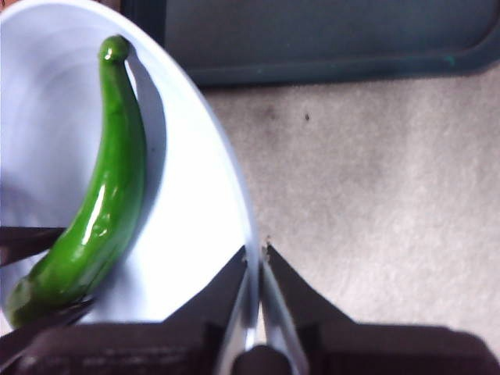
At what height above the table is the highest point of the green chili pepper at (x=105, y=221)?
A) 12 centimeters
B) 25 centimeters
A
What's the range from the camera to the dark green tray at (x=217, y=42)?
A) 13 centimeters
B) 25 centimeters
B
